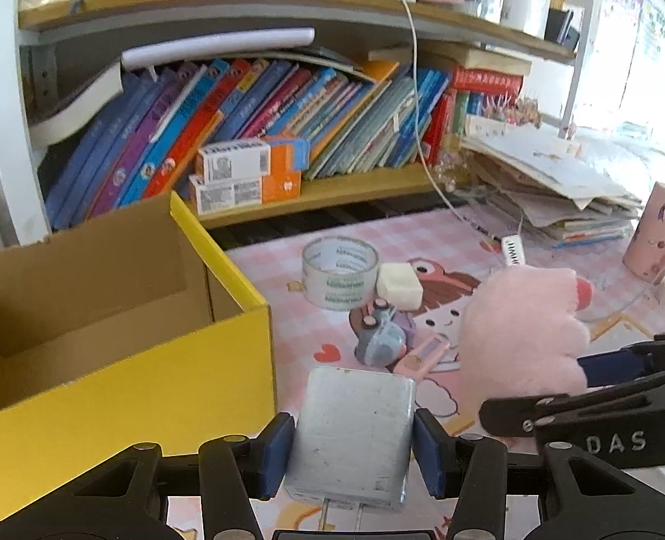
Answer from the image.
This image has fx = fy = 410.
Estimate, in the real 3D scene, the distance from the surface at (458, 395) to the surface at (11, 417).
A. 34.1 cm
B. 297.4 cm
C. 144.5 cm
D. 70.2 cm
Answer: A.
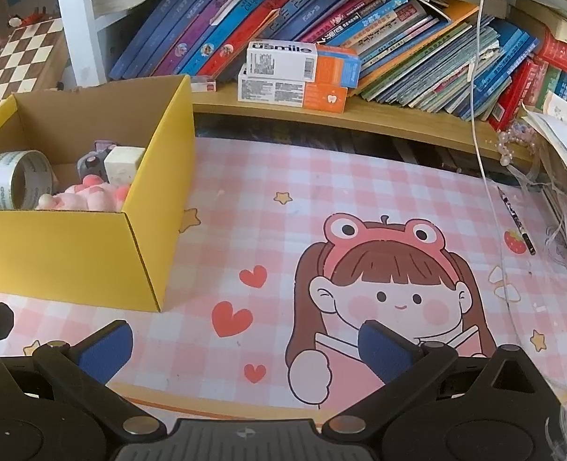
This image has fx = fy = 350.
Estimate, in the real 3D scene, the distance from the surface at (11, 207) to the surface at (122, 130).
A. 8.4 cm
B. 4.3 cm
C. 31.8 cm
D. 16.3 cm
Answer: D.
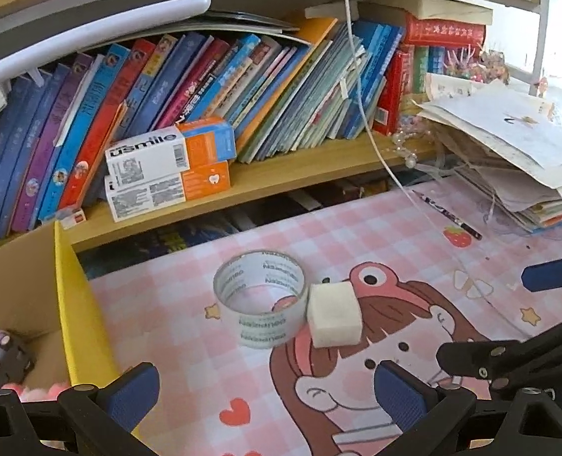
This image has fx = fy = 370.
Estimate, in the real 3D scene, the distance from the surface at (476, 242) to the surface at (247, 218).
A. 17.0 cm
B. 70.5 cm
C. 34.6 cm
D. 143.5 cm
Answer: C.
